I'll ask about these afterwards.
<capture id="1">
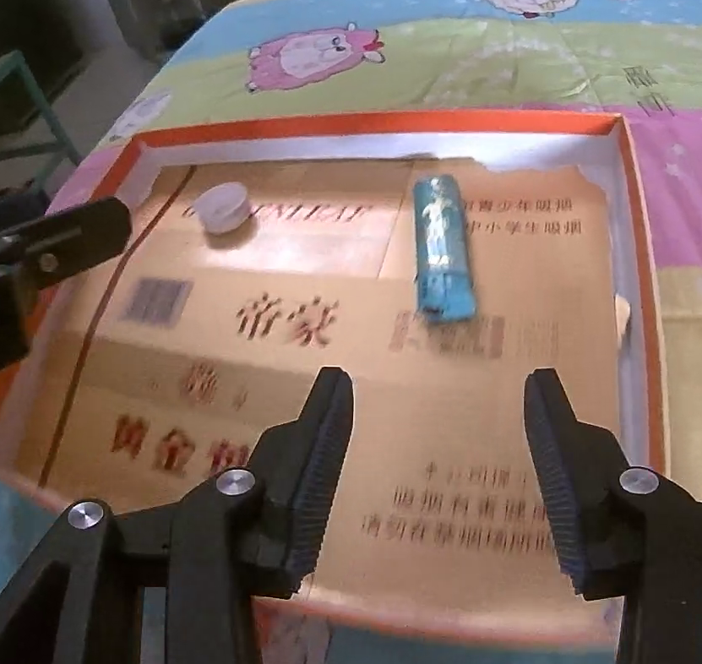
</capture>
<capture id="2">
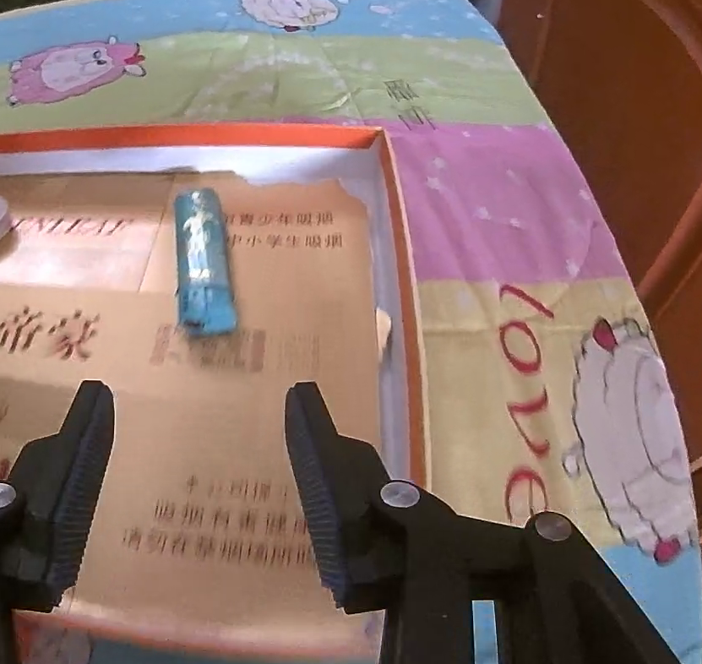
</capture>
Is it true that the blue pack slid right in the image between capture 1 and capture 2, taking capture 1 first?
no
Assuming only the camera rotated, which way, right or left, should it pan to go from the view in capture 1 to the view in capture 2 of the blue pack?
right
